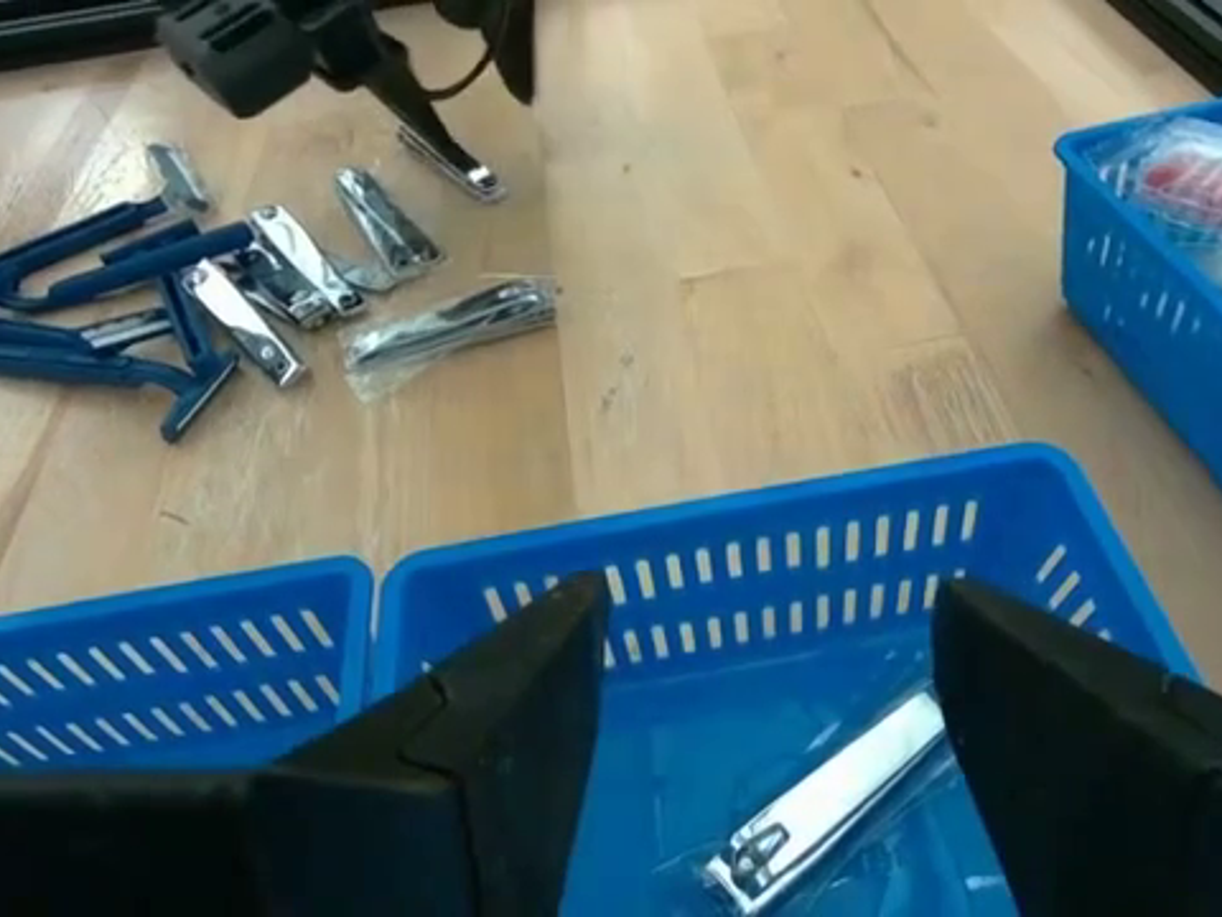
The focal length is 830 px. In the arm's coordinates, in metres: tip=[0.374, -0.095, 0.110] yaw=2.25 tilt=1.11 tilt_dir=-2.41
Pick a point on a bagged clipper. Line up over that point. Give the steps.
Bagged clipper: pixel (846, 783)
Where the gripper would land: (777, 838)
Offset right in the image ≈ 0.016 m
Offset up in the image ≈ 0.012 m
Image right, in the arm's axes = (cos(yaw), sin(yaw)) = (cos(2.25), sin(2.25)) = (-0.628, 0.778)
Image up, in the arm's axes = (-sin(yaw), cos(yaw)) = (-0.778, -0.628)
Move = offset right · image right + offset up · image up = 0.016 · (-0.628, 0.778) + 0.012 · (-0.778, -0.628) = (-0.019, 0.005) m
Goal = tip + move = (0.374, -0.095) + (-0.019, 0.005) = (0.355, -0.090) m
Distance to move = √((-0.019)² + 0.005²) = 0.01965 m
Lined up before moving (within 0.02 m)? 0.01965 < 0.02, so yes
